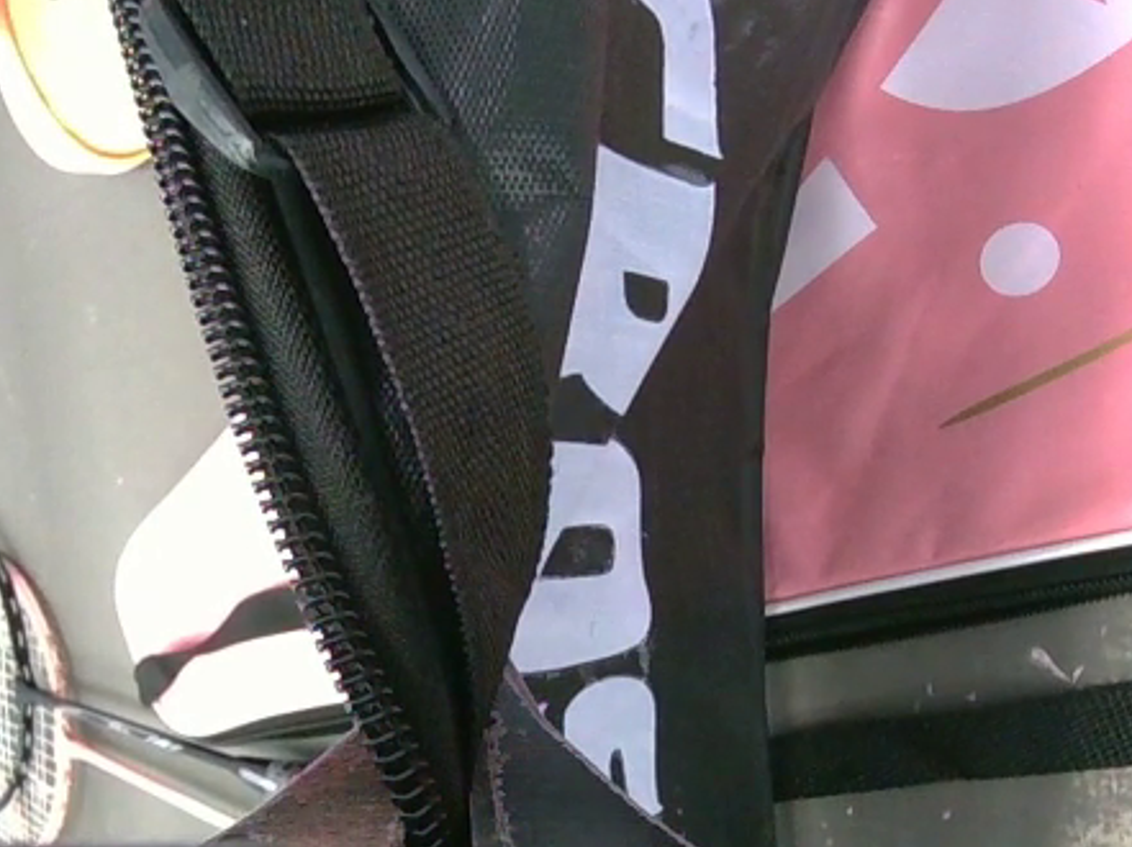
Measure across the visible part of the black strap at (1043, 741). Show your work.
Physical span ≈ 1.9 cm
Opposite edges: (1037, 698), (1049, 774)
Apparent span = √((1049 − 1037)² + (774 − 698)²) = 77 px
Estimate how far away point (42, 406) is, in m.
0.56
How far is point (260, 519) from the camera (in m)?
0.41
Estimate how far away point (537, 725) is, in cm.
10.6
